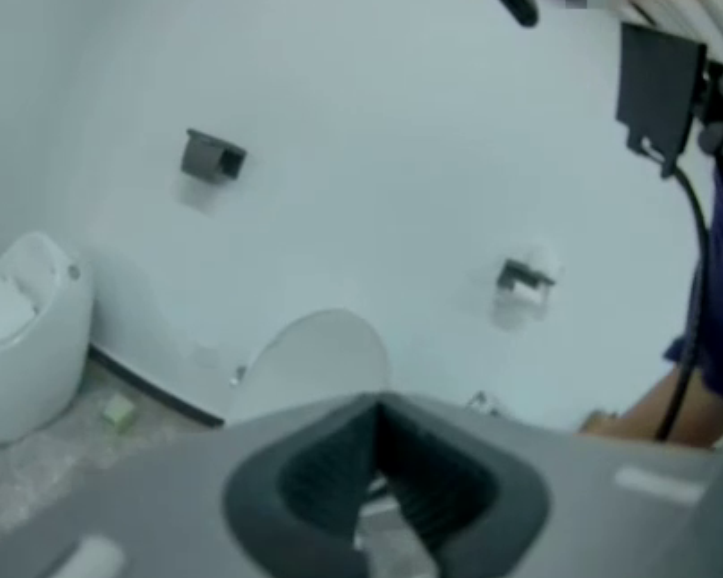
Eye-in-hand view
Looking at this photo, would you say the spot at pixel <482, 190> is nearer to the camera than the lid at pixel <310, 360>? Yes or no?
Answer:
No
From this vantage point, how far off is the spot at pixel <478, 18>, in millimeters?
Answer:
About 638 millimeters
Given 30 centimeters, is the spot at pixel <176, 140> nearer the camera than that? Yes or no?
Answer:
No
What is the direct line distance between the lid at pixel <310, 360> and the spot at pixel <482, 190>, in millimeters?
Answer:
About 738 millimeters
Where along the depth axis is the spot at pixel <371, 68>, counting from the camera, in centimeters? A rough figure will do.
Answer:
About 71 centimeters
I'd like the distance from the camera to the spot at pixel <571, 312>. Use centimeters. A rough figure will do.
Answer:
About 93 centimeters
